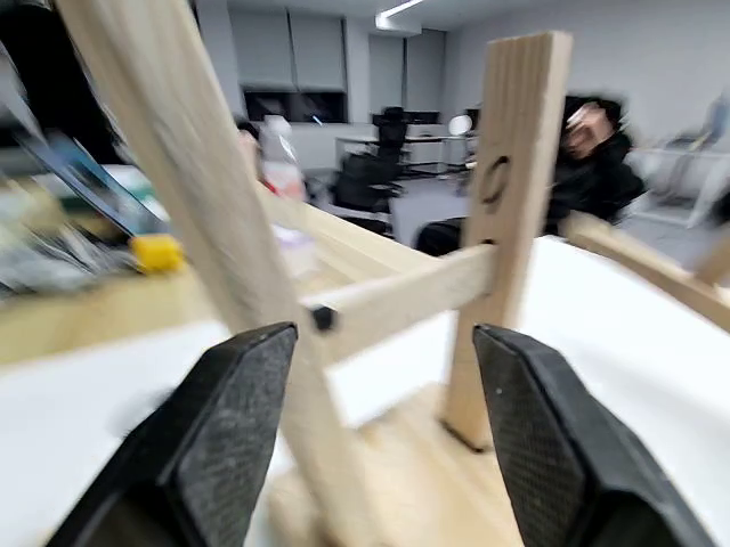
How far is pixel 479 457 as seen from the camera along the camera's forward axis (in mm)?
225

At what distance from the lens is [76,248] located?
1.636ft

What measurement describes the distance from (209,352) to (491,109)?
6.12 inches

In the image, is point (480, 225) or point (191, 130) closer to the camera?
point (191, 130)

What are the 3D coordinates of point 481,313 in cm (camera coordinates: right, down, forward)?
(6.0, 0.8, 19.4)

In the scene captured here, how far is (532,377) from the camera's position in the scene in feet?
0.216

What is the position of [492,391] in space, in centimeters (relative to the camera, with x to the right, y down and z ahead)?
(2.9, 2.3, 8.5)

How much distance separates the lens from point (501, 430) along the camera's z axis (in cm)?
8.0

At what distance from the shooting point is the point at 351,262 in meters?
0.557

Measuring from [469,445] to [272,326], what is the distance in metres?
0.190

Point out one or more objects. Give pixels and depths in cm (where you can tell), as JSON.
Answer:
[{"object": "black swivel chair", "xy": [388, 154]}, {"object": "yellow block", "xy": [157, 254]}, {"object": "tan bench", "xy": [80, 309], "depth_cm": 38.8}, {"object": "strip ceiling light", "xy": [402, 10]}]

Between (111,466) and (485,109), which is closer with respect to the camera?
(111,466)

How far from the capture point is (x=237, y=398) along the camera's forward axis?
66mm

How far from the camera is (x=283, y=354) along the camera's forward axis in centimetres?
8.8

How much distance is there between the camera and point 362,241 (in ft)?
2.148

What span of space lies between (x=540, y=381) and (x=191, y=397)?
0.063 meters

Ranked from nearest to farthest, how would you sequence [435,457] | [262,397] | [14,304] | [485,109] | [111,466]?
[111,466] < [262,397] < [485,109] < [435,457] < [14,304]

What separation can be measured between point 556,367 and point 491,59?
143 millimetres
